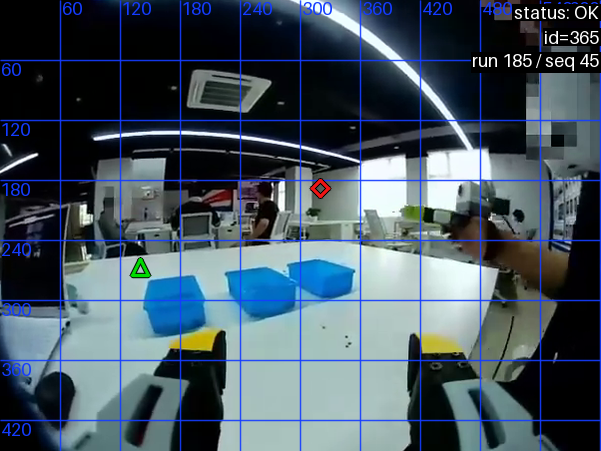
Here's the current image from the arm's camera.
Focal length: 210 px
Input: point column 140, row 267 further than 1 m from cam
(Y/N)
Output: N
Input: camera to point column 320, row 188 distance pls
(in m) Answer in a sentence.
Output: The camera is 5.50 m from point column 320, row 188.
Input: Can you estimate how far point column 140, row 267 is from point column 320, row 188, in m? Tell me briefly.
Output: Straight line: 5.12 m.
